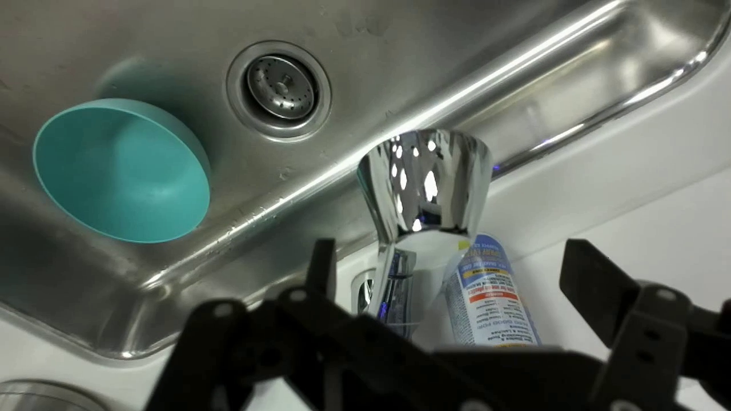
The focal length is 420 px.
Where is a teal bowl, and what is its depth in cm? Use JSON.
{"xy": [120, 160], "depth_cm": 48.7}
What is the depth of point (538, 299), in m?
0.387
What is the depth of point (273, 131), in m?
0.489
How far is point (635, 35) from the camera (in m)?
0.373
